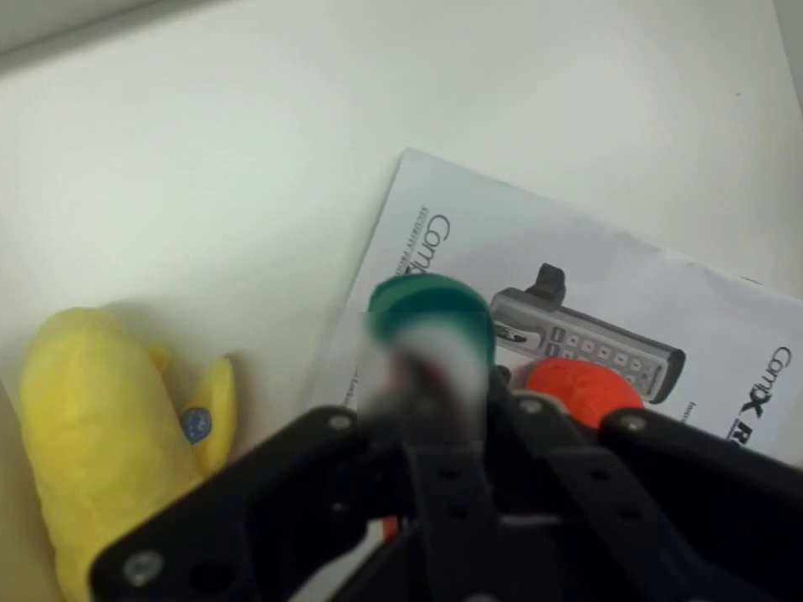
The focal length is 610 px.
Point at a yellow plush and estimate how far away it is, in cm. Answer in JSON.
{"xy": [97, 417], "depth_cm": 19.3}
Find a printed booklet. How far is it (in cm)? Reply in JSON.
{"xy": [733, 327], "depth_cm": 27.2}
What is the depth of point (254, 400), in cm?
25.6
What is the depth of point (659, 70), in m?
0.26
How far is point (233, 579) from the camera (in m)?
0.09
